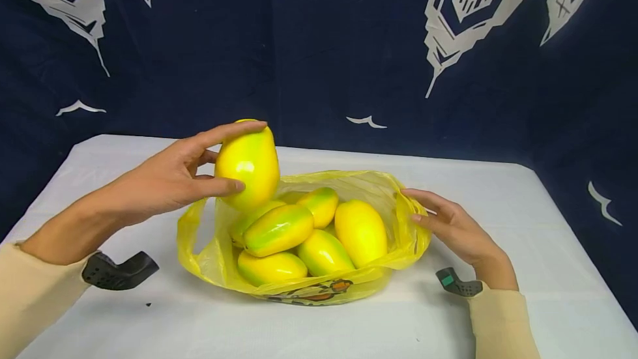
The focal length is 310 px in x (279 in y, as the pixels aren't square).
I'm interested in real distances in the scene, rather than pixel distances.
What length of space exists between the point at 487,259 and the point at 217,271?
14.19 inches

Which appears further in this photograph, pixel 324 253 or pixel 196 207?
pixel 324 253

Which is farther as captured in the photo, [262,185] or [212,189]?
[262,185]

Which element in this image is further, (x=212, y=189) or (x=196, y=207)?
(x=196, y=207)

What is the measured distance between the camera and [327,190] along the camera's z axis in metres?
0.567

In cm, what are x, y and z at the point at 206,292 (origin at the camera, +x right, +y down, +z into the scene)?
(-16.6, 18.6, 46.1)

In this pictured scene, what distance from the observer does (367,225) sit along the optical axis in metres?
0.492

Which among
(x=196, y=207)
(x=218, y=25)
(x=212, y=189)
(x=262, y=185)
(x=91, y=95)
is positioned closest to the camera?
(x=212, y=189)

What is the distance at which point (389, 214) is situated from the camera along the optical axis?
1.783ft

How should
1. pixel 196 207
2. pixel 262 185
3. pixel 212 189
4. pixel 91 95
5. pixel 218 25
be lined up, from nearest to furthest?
pixel 212 189 → pixel 262 185 → pixel 196 207 → pixel 218 25 → pixel 91 95

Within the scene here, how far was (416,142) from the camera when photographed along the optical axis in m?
0.687

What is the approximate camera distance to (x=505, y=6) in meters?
0.440

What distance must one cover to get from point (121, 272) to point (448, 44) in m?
0.554

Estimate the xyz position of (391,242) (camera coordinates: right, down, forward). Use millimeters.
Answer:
(120, 116, 514)

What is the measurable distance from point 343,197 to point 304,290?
214 mm

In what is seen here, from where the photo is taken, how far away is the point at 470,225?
44.6cm

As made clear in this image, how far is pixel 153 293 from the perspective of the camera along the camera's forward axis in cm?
45.9

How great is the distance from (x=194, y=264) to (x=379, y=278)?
25.7cm

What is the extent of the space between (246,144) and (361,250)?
26.4 centimetres

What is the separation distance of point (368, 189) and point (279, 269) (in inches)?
8.13

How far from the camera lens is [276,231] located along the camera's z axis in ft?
1.415

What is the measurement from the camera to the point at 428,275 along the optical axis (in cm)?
52.0

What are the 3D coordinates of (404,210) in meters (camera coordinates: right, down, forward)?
(0.134, 0.054, 0.483)
